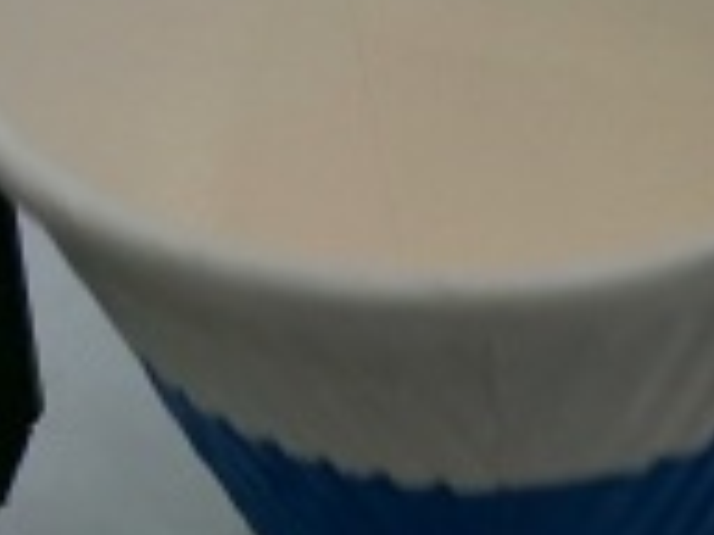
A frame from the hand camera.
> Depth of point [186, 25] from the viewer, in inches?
About 4.0 inches.
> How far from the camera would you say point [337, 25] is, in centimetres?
That's 11.1 centimetres.
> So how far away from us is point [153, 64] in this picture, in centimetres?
Close to 10.0 centimetres.
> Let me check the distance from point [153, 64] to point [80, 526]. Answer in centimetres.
Best guess: 8.1 centimetres.
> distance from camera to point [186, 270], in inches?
It's 2.5 inches away.
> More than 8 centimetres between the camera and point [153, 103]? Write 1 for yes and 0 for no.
1
